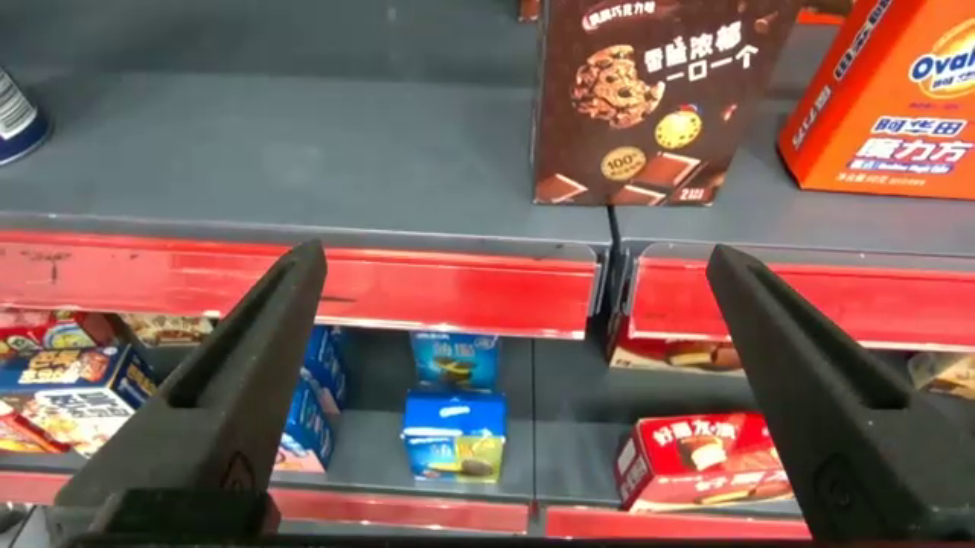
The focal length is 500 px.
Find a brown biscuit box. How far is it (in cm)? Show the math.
Pixel: (658, 67)
Endpoints: (538, 102), (754, 102)
Apparent size = 754 - 538 = 216 px
Actual size ≈ 8.9 cm
Distance = focal length × actual size / apparent size = 500 × 8.9 / 216 = 20.6 cm
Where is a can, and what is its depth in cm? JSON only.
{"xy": [25, 127], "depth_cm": 26.5}
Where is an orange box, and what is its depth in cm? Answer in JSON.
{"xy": [878, 131], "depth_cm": 22.5}
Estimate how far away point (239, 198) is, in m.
0.248
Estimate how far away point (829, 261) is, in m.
0.226
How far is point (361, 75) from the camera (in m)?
0.324
